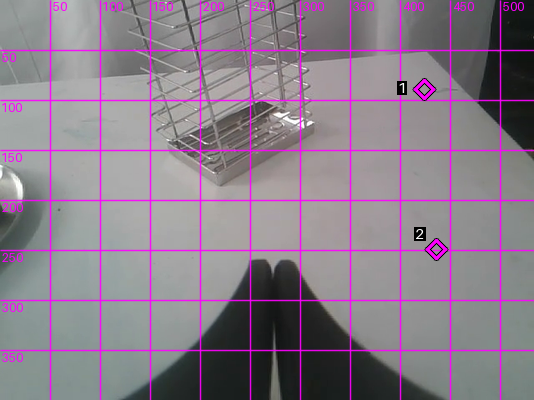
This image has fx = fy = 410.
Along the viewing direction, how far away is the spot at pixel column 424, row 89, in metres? 0.626 meters
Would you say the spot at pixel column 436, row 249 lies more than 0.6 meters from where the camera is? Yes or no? No
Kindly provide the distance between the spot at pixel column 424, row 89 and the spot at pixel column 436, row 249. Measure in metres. 0.347 meters
